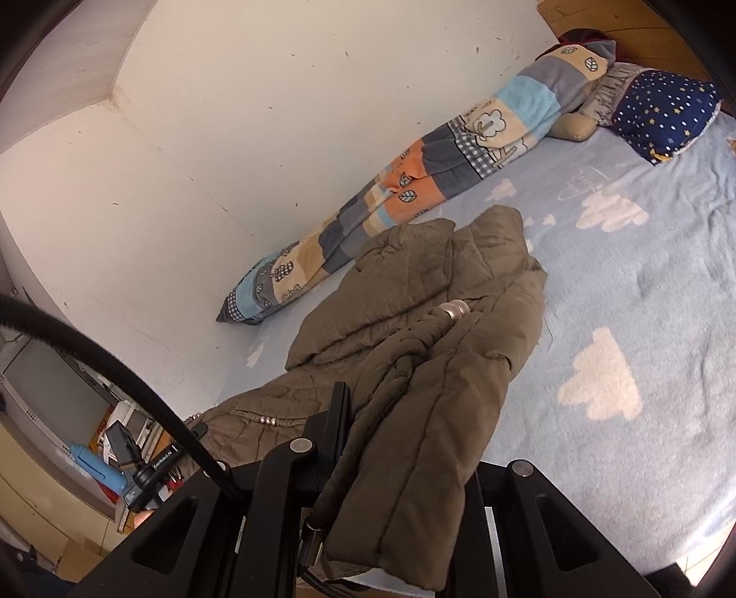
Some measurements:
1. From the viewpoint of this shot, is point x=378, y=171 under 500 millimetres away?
Nope.
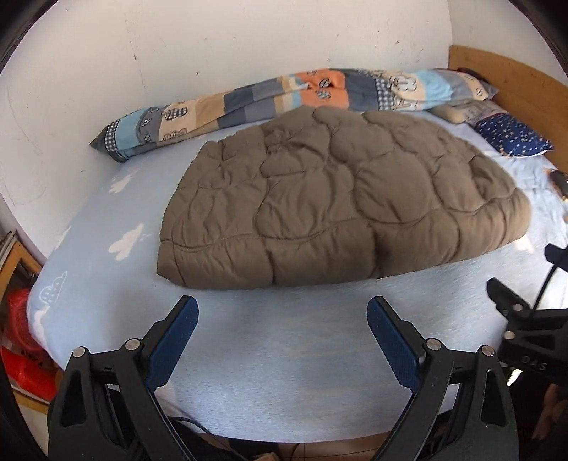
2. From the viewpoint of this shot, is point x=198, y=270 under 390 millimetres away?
Yep.
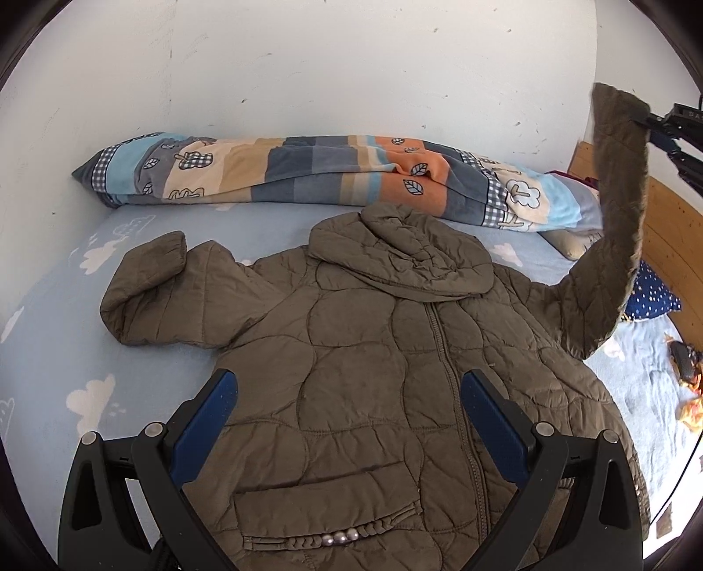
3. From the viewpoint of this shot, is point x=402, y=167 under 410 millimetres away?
Nope.
